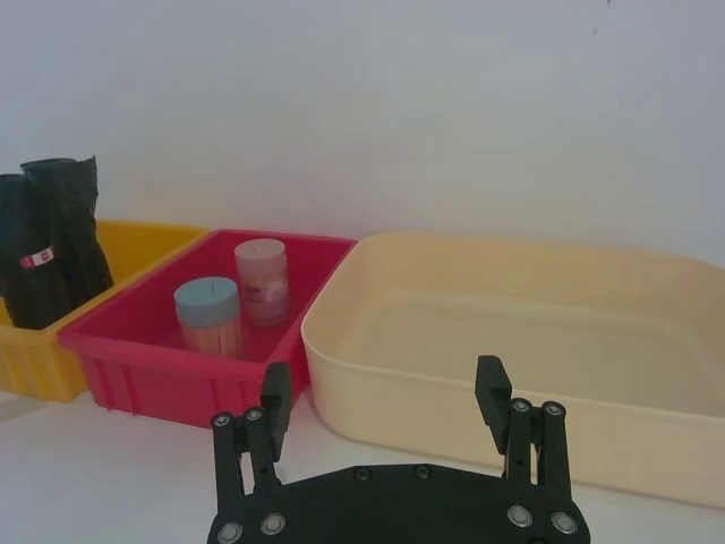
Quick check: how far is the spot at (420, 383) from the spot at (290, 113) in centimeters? The vector from the spot at (420, 383) to the spot at (290, 113) has a length of 36.0 cm.
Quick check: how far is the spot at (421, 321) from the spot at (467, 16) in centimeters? The vector from the spot at (421, 321) to the spot at (467, 16) has a length of 30.5 cm.
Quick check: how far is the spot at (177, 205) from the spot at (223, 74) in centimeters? The vector from the spot at (177, 205) to the spot at (223, 74) has a length of 18.2 cm.
